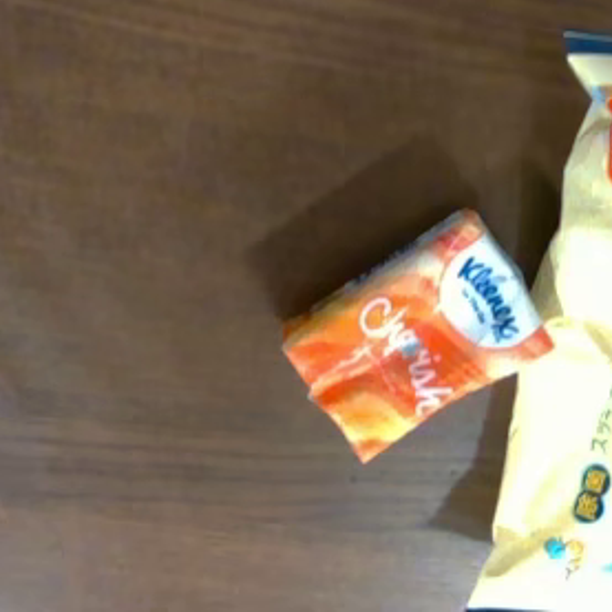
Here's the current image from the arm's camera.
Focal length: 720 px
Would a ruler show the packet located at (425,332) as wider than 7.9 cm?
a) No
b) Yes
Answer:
a
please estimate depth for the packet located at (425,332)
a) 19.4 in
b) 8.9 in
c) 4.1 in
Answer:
b
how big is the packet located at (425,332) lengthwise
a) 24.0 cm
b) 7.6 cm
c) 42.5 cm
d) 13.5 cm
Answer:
b
